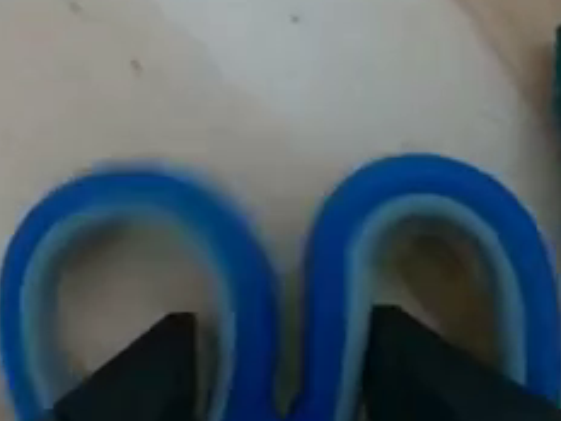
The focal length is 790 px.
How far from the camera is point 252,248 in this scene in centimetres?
9.7

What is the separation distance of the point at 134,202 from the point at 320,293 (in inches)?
1.02

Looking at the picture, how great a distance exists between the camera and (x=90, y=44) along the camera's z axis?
10.4 centimetres

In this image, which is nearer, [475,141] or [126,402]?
[126,402]

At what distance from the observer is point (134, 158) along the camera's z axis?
104 millimetres

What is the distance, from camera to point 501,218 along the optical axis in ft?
0.31

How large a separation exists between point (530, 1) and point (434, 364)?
46 mm

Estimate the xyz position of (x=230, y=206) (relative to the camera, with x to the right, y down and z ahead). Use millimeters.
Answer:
(-6, 0, 99)

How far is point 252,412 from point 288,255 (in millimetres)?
20

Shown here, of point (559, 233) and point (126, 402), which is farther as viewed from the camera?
point (559, 233)

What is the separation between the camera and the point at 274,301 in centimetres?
9.7

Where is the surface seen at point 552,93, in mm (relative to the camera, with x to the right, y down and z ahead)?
(33, -14, 98)

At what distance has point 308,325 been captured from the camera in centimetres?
9.7

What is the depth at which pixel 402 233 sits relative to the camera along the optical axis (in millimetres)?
100

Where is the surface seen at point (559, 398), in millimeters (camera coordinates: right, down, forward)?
(33, 22, 96)

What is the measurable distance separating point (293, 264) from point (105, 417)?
0.04 meters

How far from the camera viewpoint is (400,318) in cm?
10.0

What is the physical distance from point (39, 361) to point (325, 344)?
3.8 centimetres

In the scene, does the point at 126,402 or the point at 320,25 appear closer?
the point at 126,402

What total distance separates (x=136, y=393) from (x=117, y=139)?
0.127 ft

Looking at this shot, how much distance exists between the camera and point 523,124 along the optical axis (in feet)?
0.32
